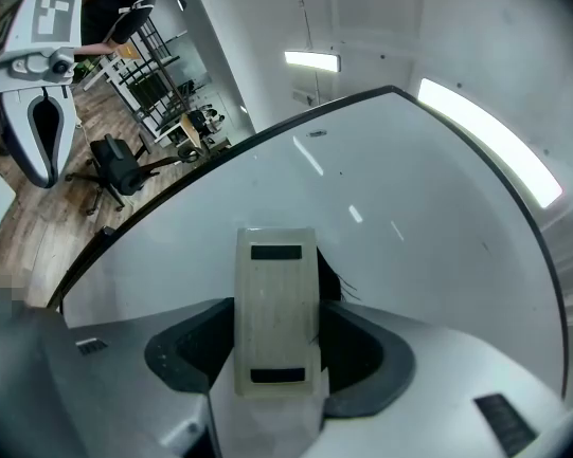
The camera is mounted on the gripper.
**how far apart the eraser at pixel <275, 313> and the surface at <298, 187>
Measure in centimeters.**
12

**Of the surface at <180, 139> and the eraser at pixel <275, 313>, which one is farther from the camera?**
surface at <180, 139>

**I need to know if the surface at <191, 209> is closer than 7.2 cm to the camera.**
no

**Along the viewing direction, how far away is the surface at <200, 270>? Measure in centimeters.**
14

**distance from camera to the surface at <182, 139>? Measure in centimeters.**
395

**Estimate the distance that separates the surface at <200, 270> and the surface at <180, 139>. Measure in centimeters.**
564

**depth check: the surface at <174, 89> beyond the surface at <199, 126>?**
no

